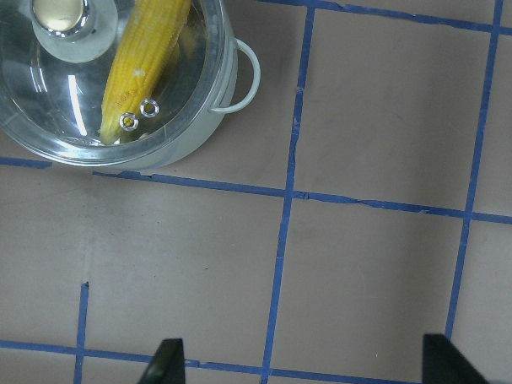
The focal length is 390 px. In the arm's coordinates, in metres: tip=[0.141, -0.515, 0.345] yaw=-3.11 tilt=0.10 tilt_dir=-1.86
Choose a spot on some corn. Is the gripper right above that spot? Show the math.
Corn: at (156, 23)
Where the gripper would land: (274, 242)
Gap right in the picture ≈ -0.116 m
Gap up in the picture ≈ 0.233 m
Picture right, in the arm's axes = (cos(yaw), sin(yaw)) = (cos(-3.11), sin(-3.11)) = (-1.000, -0.032)
Picture up, in the arm's axes = (-sin(yaw), cos(yaw)) = (0.032, -1.000)
Move = gap right × picture right + gap up × picture up = -0.116 × (-1.000, -0.032) + 0.233 × (0.032, -1.000) = (0.123, -0.229) m
New position = tip + move = (0.141, -0.515) + (0.123, -0.229) = (0.264, -0.744) m
Length of the move = √(0.123² + (-0.229)²) = 0.260 m
Lined up (within 0.02 m)? 0.260 ≥ 0.02, so no
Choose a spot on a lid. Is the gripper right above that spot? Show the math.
Lid: at (62, 46)
Where the gripper would land: (274, 242)
Gap right in the picture ≈ -0.170 m
Gap up in the picture ≈ 0.181 m
Picture right, in the arm's axes = (cos(yaw), sin(yaw)) = (cos(-3.11), sin(-3.11)) = (-1.000, -0.032)
Picture up, in the arm's axes = (-sin(yaw), cos(yaw)) = (0.032, -1.000)
Move = gap right × picture right + gap up × picture up = -0.170 × (-1.000, -0.032) + 0.181 × (0.032, -1.000) = (0.176, -0.176) m
New position = tip + move = (0.141, -0.515) + (0.176, -0.176) = (0.317, -0.691) m
Length of the move = √(0.176² + (-0.176)²) = 0.249 m
Lined up (within 0.02 m)? 0.249 ≥ 0.02, so no
